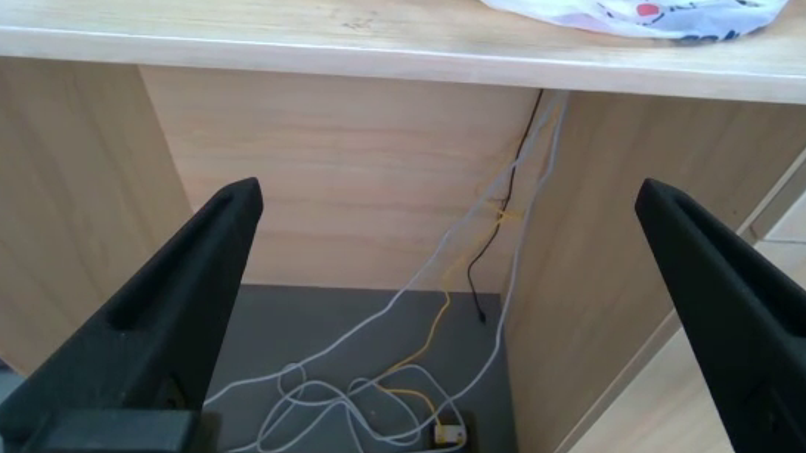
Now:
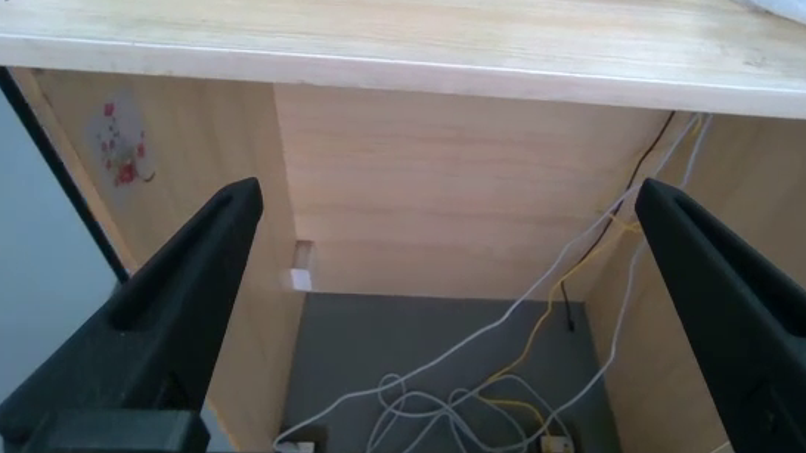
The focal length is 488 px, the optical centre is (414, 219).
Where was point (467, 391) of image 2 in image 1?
[367, 381]
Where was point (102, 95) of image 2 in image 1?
out of view
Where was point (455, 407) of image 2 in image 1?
[352, 396]
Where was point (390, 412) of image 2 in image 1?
[286, 400]
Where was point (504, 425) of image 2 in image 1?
[399, 414]
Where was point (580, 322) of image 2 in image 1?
[494, 314]
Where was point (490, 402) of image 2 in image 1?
[389, 391]
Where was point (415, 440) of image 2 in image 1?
[308, 427]
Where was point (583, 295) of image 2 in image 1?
[498, 287]
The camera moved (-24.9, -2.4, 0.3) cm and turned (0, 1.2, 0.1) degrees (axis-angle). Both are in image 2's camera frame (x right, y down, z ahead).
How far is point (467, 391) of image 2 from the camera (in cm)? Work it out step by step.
In image 1: (367, 381)
Lens distortion: small
Corrected for the turn = (367, 381) rotated by (0, -1.2, -0.1) degrees = (357, 381)
Shift in x = 357 − 467 = -110 px
Pixels from centre = 357 − 414 = -57 px
Depth = (focal length × move right − pixels from centre × move ahead) ÷ shift = (488 × (-24.9) − (-57) × 0.3) ÷ (-110) = (-12151.2 − (-17.1)) ÷ (-110) = -12134.1 ÷ (-110) = 110.3 cm
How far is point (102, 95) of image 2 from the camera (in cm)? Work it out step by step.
In image 1: out of view, so can't triangulate
Depth ≈ 35.6 cm
